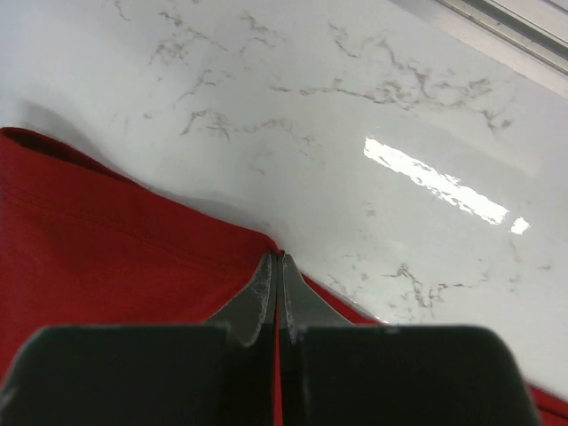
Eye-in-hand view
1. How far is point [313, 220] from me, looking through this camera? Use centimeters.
15.0
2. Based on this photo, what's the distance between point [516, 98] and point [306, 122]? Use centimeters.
7.9
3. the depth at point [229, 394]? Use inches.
1.6
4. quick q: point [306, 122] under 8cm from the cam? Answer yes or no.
No.
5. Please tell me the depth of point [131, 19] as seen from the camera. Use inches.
5.3
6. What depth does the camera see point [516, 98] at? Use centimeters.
12.8
